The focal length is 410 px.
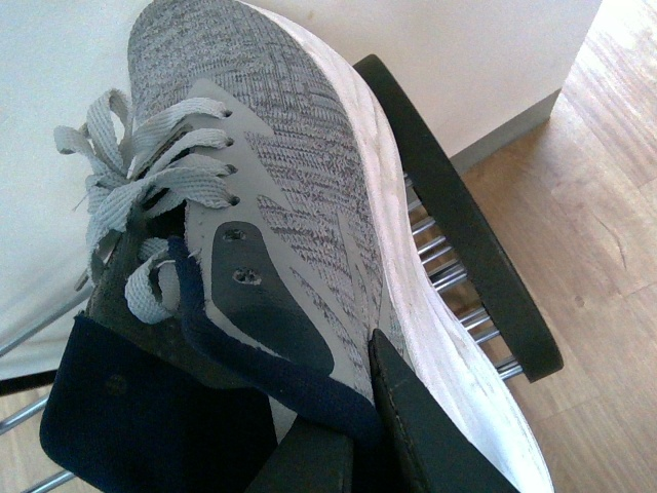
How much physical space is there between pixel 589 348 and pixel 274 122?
650 millimetres

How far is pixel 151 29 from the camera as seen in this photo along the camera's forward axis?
0.159m

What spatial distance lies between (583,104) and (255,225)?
2.343ft

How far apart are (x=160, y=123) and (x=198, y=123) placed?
1.1 centimetres

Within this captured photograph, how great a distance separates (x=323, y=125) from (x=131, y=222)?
65 mm

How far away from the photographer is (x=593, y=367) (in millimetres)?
596

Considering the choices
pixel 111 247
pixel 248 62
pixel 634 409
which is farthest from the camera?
pixel 634 409

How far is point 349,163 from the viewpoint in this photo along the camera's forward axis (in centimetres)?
12.9

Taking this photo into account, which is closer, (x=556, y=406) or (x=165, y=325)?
(x=165, y=325)

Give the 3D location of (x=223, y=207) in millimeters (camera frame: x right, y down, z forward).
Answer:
(-25, -10, 96)

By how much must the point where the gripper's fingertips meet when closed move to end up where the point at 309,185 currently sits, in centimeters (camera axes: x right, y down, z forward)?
(-1.3, -4.1, 1.2)

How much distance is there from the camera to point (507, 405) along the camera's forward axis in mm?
142

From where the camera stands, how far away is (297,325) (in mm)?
76

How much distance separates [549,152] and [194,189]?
2.215 ft

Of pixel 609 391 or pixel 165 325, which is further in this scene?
pixel 609 391

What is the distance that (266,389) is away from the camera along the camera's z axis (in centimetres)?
6.7

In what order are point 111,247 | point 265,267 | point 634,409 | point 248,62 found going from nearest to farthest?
point 265,267, point 111,247, point 248,62, point 634,409

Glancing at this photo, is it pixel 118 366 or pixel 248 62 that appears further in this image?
pixel 248 62

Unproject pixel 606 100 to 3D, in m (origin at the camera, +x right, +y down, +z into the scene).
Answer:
(0.427, -0.233, 0.623)

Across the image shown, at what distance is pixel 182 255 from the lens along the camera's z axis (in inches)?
3.37

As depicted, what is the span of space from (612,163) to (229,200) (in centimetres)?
69.3

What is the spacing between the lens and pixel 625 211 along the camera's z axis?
0.600m

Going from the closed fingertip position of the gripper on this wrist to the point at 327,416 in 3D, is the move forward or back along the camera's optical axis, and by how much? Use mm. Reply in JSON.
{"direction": "back", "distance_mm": 34}

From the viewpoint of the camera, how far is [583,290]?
60.8 centimetres

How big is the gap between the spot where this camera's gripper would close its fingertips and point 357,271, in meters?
0.018

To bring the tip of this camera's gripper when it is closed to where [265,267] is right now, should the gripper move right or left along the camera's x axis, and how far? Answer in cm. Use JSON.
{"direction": "left", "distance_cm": 2.1}

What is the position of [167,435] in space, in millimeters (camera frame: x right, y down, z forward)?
(-38, 44, 97)
